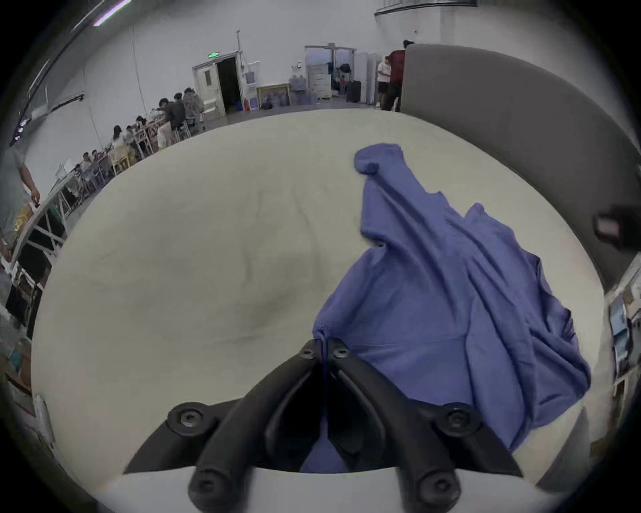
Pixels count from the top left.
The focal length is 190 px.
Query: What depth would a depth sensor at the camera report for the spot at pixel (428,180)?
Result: 339 mm.
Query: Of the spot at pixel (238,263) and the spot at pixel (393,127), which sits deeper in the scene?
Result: The spot at pixel (393,127).
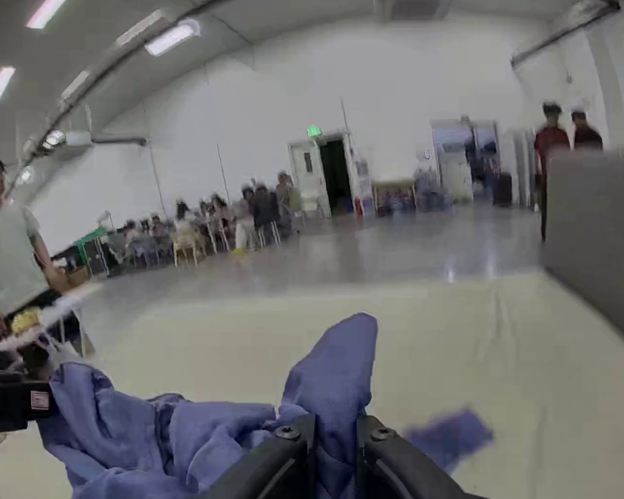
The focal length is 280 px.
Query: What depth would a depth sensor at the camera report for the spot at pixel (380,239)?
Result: 4062 mm.
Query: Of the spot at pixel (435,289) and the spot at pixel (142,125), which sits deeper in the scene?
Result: The spot at pixel (142,125).
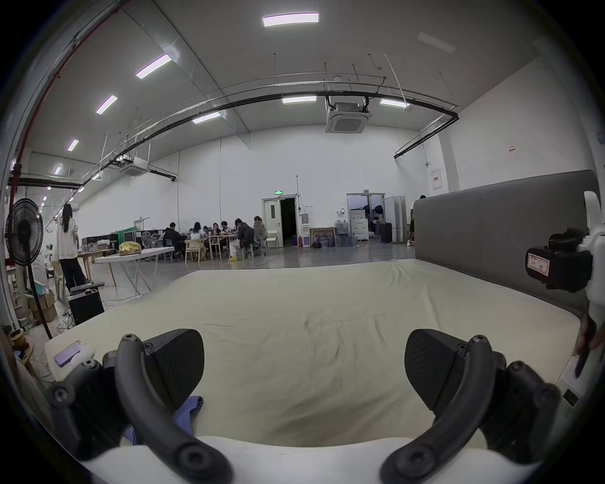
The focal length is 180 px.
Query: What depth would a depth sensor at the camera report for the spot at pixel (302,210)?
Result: 7188 mm.
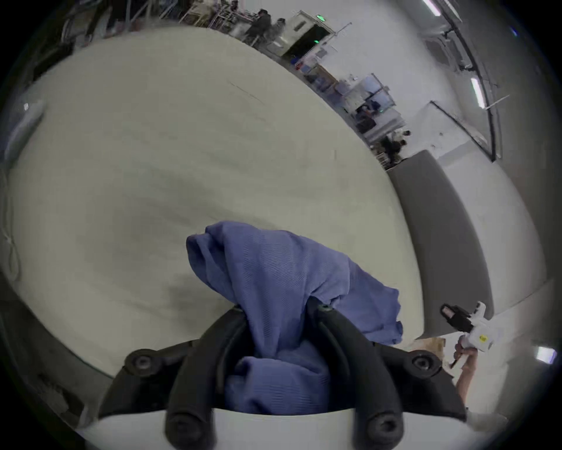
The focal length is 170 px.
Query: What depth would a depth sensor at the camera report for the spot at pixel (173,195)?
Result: 170 mm.
